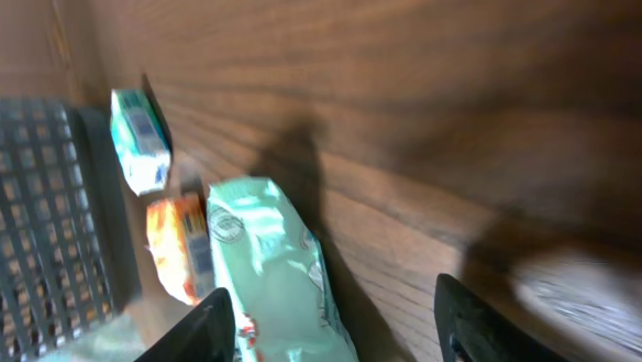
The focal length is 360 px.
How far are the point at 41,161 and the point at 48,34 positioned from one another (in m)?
0.41

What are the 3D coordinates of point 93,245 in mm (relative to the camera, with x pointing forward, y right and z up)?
(527, -336, -96)

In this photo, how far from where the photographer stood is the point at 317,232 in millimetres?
147

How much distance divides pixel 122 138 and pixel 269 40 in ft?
0.67

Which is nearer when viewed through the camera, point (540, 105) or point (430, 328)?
point (540, 105)

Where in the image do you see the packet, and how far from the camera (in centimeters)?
[277, 281], 12.9 centimeters

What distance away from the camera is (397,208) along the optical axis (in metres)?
0.11

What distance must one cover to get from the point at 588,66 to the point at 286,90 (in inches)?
4.04

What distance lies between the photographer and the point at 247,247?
0.13 meters

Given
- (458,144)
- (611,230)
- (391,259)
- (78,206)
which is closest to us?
(611,230)

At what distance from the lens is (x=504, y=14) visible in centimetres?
7.5

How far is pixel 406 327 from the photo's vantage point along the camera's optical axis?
11.8 centimetres

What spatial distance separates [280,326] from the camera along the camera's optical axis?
123mm

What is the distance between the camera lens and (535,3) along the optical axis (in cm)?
7.0

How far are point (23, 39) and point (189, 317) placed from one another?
876mm

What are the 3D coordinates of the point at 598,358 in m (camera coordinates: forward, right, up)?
(0.075, 0.059, -0.038)

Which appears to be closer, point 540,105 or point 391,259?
point 540,105

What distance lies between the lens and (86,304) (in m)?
0.54
